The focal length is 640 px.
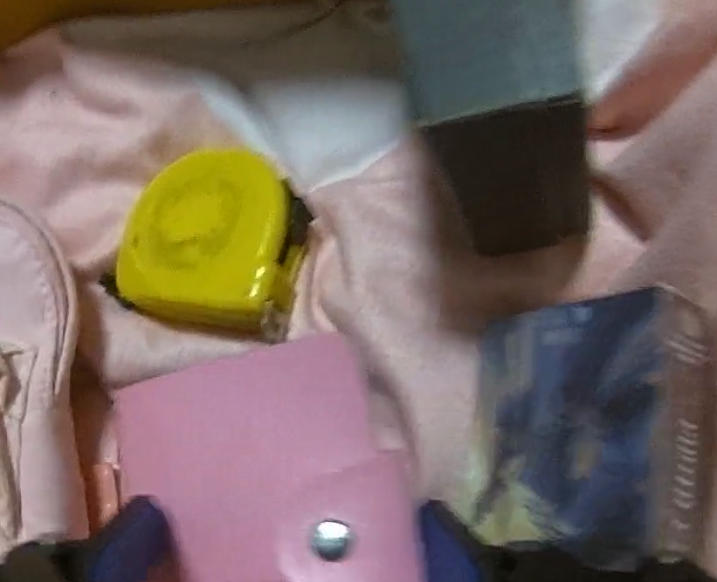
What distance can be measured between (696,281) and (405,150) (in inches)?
3.93

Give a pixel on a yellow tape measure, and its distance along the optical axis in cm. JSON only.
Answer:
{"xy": [214, 243], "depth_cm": 17.5}

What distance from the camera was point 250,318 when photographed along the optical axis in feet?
0.562

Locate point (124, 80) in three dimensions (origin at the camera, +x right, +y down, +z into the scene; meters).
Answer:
(-0.077, -0.073, 0.204)

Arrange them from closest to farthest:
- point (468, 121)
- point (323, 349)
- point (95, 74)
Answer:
point (468, 121), point (323, 349), point (95, 74)

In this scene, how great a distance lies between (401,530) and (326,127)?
0.414 feet

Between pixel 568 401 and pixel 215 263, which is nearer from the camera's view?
pixel 568 401

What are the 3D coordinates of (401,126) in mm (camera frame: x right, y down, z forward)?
(14, -52, 202)

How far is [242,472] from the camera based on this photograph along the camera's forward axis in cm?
15.5

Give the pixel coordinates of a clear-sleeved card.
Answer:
(588, 418)

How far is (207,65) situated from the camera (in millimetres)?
213

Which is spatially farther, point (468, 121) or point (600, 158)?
point (600, 158)

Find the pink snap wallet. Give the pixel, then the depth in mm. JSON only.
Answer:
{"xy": [275, 470], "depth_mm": 154}

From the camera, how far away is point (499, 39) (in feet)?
0.382

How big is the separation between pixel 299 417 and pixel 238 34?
138mm

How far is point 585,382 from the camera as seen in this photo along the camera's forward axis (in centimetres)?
13.8

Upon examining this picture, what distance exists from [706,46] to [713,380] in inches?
3.04

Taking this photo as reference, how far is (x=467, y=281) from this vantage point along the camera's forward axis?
0.581ft

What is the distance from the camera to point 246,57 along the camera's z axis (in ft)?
0.707

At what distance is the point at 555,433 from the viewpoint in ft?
0.461
